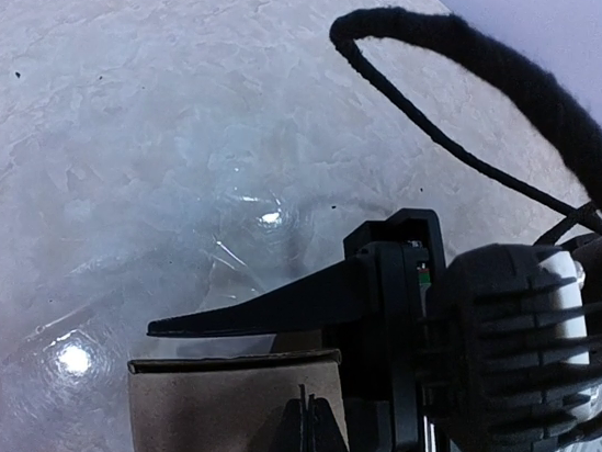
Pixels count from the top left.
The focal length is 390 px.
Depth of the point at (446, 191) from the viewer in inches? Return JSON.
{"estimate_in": 12.0}
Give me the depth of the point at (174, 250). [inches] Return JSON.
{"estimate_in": 8.1}
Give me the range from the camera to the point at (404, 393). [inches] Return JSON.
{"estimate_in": 4.2}
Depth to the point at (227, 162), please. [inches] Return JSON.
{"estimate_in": 9.4}
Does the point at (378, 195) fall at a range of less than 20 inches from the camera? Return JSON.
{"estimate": true}
